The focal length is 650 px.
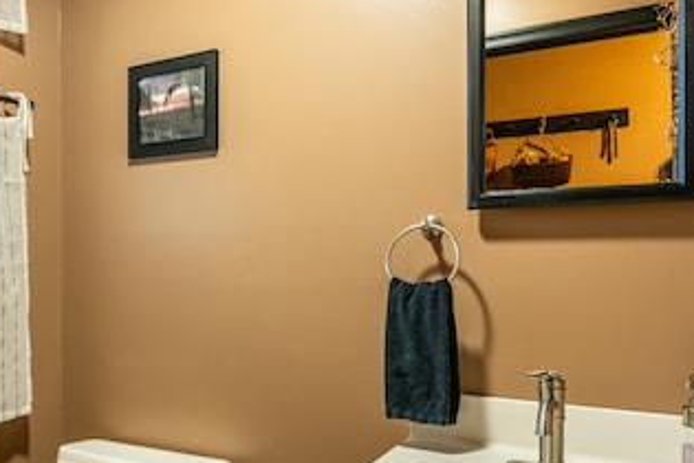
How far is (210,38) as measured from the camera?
1806 mm

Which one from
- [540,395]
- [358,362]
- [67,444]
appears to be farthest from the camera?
[67,444]

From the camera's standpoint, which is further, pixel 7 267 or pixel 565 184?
pixel 7 267

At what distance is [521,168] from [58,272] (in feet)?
4.66

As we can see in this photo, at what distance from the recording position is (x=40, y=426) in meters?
1.90

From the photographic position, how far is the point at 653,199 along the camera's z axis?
136cm

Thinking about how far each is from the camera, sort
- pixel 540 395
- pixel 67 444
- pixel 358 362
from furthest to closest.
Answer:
1. pixel 67 444
2. pixel 358 362
3. pixel 540 395

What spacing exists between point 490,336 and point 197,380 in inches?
31.8

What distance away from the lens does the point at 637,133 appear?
138cm

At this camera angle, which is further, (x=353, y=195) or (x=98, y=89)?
(x=98, y=89)

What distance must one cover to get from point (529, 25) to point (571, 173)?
0.33 m

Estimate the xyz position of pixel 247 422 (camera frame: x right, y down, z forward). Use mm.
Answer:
(-271, 515, 1697)

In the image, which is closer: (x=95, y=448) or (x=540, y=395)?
(x=540, y=395)

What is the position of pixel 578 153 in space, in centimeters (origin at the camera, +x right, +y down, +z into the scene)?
(46, -15, 142)

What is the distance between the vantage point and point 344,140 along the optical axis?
5.35 ft

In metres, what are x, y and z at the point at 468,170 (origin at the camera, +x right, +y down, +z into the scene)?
(0.26, -0.13, 1.50)

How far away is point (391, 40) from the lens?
1.60 meters

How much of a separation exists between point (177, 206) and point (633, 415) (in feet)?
4.03

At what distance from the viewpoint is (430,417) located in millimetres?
1409

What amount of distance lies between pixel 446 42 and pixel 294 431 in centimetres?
101

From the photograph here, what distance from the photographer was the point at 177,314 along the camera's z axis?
1808 millimetres

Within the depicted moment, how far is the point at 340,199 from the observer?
1629 millimetres

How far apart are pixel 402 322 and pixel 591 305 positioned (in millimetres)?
381
